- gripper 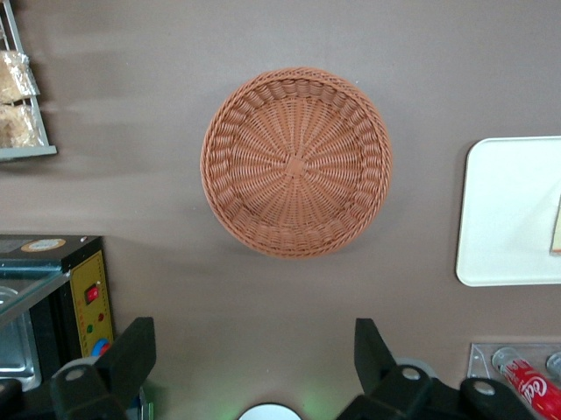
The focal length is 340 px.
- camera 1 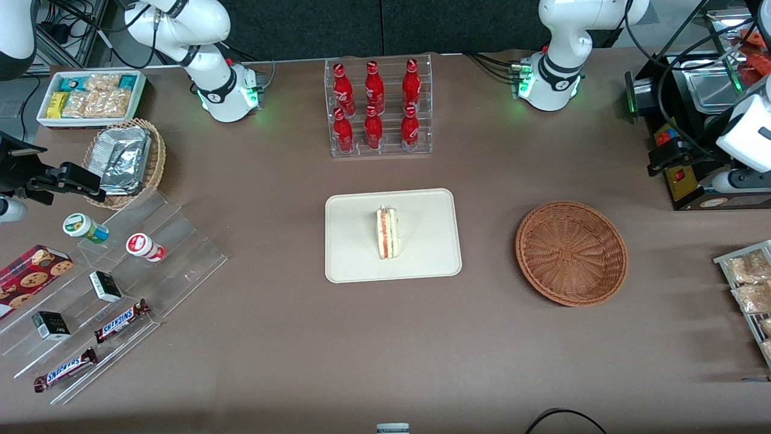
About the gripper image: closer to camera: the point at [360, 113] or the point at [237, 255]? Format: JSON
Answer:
{"value": "point at [360, 113]"}
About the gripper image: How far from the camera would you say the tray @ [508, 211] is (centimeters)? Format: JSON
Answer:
{"value_cm": 58.9}
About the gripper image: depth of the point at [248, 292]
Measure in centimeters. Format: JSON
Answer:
{"value_cm": 63.6}
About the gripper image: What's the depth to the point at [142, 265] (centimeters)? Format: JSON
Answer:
{"value_cm": 62.5}
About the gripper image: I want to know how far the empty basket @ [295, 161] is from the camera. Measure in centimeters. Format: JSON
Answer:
{"value_cm": 56.0}
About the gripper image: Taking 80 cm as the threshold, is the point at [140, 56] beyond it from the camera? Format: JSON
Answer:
{"value": false}
